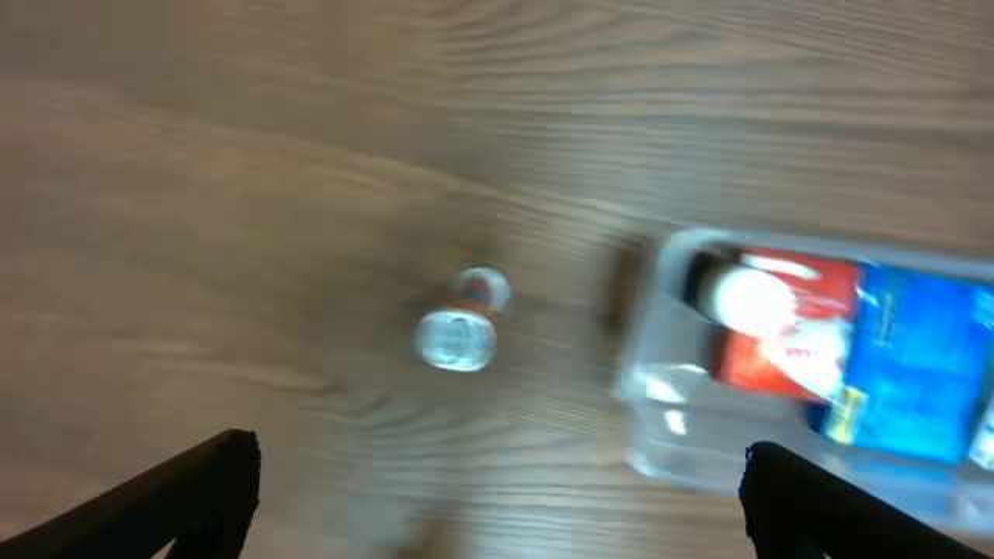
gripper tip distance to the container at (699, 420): 30.2 centimetres
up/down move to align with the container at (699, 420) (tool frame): down by 17.1 centimetres
